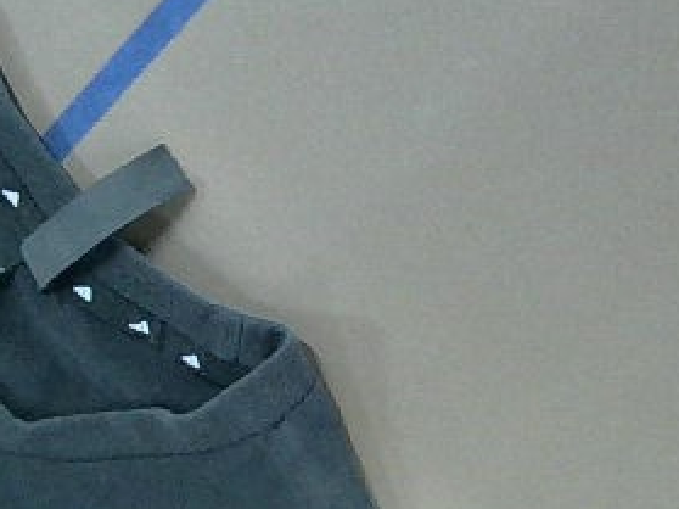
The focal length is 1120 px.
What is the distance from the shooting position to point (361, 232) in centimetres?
31.2

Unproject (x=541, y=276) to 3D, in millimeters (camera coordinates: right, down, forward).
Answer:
(53, 6, 300)

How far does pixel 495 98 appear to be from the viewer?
300mm

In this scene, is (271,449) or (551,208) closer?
(551,208)

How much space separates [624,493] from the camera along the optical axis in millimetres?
297

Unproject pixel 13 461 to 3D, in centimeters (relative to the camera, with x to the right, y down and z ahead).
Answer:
(-10.3, 6.5, 34.7)

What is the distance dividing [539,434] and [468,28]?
0.357 feet

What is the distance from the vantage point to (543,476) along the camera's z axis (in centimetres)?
30.2

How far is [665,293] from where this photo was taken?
292 millimetres

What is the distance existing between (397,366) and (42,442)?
0.12 m

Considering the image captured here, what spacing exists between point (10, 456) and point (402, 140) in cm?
15.8

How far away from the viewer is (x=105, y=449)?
337 mm

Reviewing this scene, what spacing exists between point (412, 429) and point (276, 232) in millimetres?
67

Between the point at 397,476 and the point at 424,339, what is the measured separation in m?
0.04

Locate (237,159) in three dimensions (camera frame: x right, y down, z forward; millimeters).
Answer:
(-29, -27, 320)

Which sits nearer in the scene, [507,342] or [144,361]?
[507,342]

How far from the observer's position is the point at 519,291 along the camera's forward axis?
0.30 meters

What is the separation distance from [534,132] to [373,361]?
75 millimetres

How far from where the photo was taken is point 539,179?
0.30 m

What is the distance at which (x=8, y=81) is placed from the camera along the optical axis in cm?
33.9
